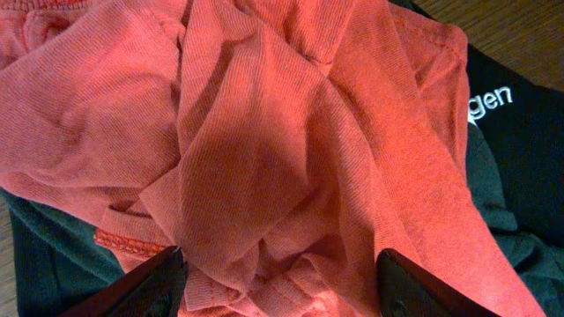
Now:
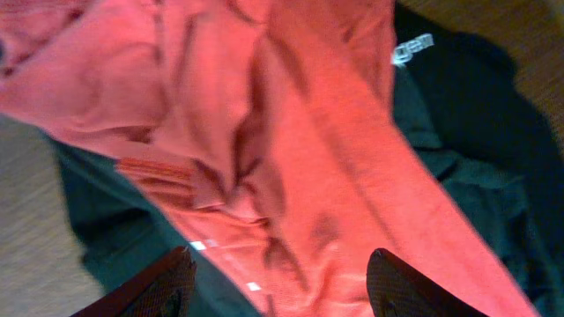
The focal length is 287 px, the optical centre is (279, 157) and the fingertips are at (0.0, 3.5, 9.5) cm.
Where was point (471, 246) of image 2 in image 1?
out of view
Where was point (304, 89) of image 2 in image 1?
[375, 155]
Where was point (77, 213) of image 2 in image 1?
[31, 288]
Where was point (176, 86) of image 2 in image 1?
[195, 139]
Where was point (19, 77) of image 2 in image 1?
out of view
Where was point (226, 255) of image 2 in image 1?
out of view
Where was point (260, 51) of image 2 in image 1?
[328, 104]
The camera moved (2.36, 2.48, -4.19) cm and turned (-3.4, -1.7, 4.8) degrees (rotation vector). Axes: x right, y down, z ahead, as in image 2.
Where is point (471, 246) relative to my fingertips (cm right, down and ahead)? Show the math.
Same point in image 1: out of view, so can't triangulate
Depth by eye ~ 17.1 cm
Right of the camera ~ 11.6 cm
Down from the camera ~ 5.4 cm
Offset = (right, down, depth) - fingertips = (11.6, 5.4, 17.1) - (0.0, 3.5, 9.5) = (11.6, 1.9, 7.6) cm
If I closed now, would that point be between the fingertips? no
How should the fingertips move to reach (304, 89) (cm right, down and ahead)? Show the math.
Same point in image 1: (375, 155)
Lens distortion: small
With the camera's turn undone = (375, 155) rotated by (3.4, 1.7, -4.8) degrees = (384, 129)
Disparity in x = 384 - 304 = 80 px
Pixels from centre = 384 - 279 = 105 px
Depth = (focal length * move right - pixels from centre * move ahead) / disparity = (287 * 2.36 - 105 * (-4.19)) / 80 = (677.32 - (-439.95)) / 80 = 1117.27 / 80 = 14.0 cm
Right of the camera = (x - centre x) * depth / focal length = (304 - 279) * 14.0 / 287 = 1.2 cm
Down from the camera = (y - centre y) * depth / focal length = (89 - 157) * 14.0 / 287 = -3.3 cm
Offset = (right, down, depth) - fingertips = (1.2, -3.3, 14.0) - (0.0, 3.5, 9.5) = (1.2, -6.8, 4.5) cm
If I closed now, would that point be between the fingertips? no
